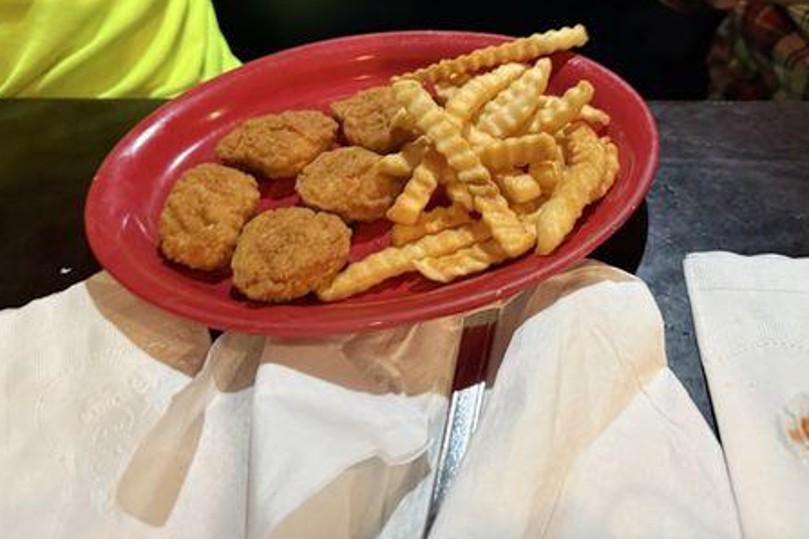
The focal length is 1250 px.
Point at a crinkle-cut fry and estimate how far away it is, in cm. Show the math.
Location: (502, 55)
Edges: (393, 80), (585, 33)
Span in pixels = √((585 − 393)² + (80 − 33)²) = 198 px
Actual span ≈ 8.6 cm
Distance from the camera = focal length × actual span / span in pixels = 1250 × 8.6 / 198 = 54.3 cm
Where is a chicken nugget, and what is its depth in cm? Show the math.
Location: (277, 141)
Edges: (218, 156), (337, 129)
Span in pixels = √((337 − 218)² + (156 − 129)²) = 122 px
Actual span ≈ 5.3 cm
Distance from the camera = focal length × actual span / span in pixels = 1250 × 5.3 / 122 = 54.3 cm
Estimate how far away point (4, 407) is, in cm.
43.9
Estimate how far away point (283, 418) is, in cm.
41.9
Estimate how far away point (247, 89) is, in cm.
59.3
